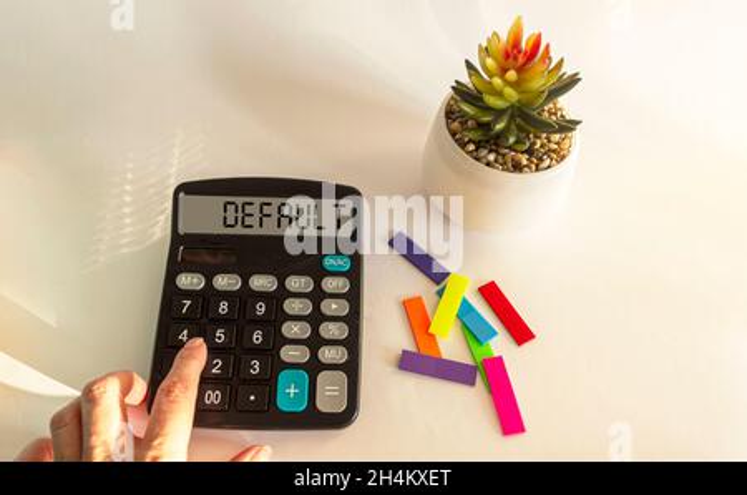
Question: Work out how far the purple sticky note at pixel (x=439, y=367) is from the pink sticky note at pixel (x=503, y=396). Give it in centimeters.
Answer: Straight line: 4.1cm.

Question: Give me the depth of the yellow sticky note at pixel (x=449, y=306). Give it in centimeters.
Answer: The depth is 61.6cm.

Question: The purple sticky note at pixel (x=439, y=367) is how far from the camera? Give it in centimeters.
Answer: Its depth is about 59.6cm.

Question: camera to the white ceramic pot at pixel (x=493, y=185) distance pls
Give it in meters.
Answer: Somewhere near 0.601m.

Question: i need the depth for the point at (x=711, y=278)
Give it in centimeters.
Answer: I'd estimate 64.5cm.

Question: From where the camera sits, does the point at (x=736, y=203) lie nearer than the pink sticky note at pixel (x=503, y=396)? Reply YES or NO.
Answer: NO.

